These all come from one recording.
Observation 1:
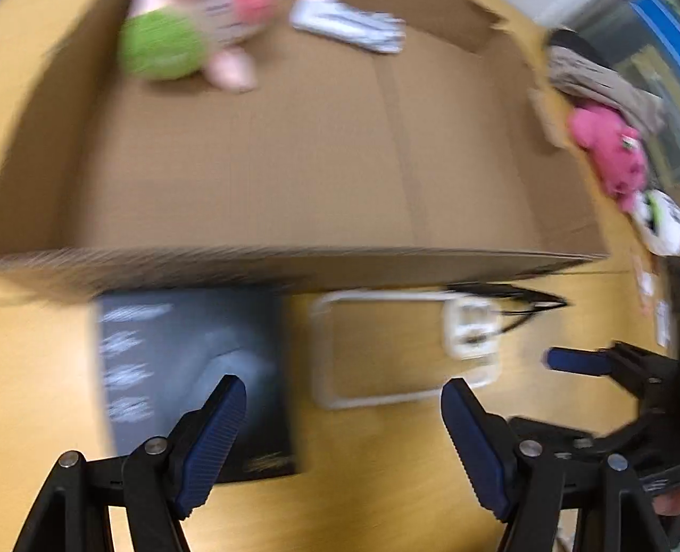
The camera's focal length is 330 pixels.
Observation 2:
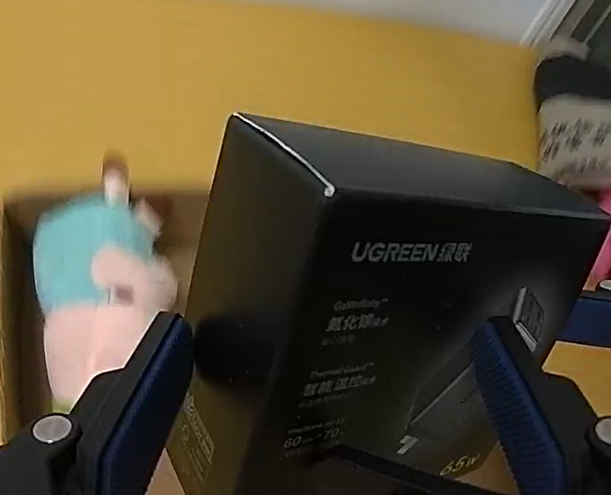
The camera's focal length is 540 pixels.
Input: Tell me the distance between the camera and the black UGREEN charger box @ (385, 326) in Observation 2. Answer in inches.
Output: approx. 4.1 inches
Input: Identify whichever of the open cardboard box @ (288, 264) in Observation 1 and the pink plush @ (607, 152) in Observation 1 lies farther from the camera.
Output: the pink plush
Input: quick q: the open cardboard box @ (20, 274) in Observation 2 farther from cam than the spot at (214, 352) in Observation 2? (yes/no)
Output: yes
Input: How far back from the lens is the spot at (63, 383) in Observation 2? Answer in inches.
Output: approx. 13.3 inches
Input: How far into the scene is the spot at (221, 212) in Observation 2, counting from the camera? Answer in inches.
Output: approx. 4.4 inches
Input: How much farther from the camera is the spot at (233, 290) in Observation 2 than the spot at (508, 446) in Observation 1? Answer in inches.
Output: 1.5 inches
